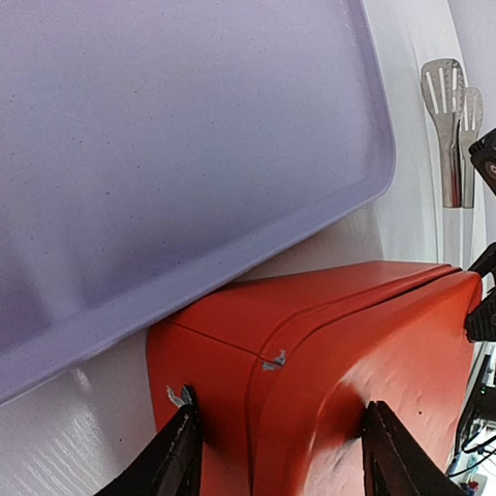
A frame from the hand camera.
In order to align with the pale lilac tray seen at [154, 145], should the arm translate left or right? Left
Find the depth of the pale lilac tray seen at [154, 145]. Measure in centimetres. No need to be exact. 9 cm
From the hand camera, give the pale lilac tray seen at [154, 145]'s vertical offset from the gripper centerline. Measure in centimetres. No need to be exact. Up 7 cm
